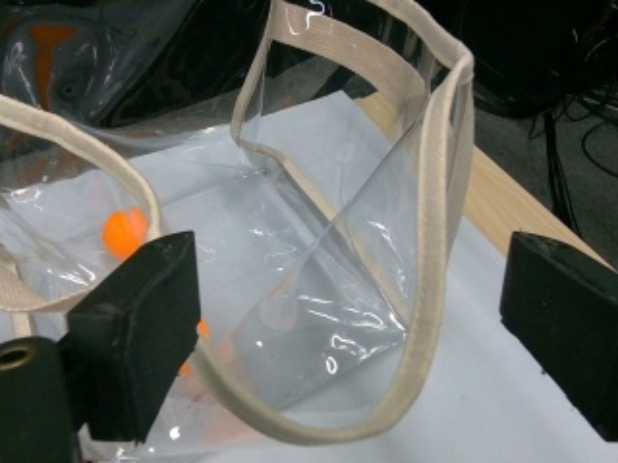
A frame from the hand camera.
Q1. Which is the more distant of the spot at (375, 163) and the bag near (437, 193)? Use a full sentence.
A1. Out of the spot at (375, 163) and the bag near (437, 193), the one further from the camera is the spot at (375, 163).

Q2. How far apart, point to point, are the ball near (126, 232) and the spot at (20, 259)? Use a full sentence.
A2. distance from the ball near (126, 232) to the spot at (20, 259) is roughly 9.2 cm

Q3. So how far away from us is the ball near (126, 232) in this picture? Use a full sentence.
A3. In camera coordinates, the ball near (126, 232) has a depth of 31.1 cm.

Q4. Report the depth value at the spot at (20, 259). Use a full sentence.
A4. The range from the camera to the spot at (20, 259) is 32.5 cm.

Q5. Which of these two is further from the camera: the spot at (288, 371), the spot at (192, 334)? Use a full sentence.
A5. Given the spot at (288, 371) and the spot at (192, 334), the farther one from the lens is the spot at (288, 371).

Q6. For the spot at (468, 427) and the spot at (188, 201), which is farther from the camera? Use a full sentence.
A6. When the spot at (468, 427) and the spot at (188, 201) are compared by camera distance, the farther is the spot at (188, 201).

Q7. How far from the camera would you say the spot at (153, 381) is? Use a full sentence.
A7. The z-distance from the camera to the spot at (153, 381) is 7.2 cm.

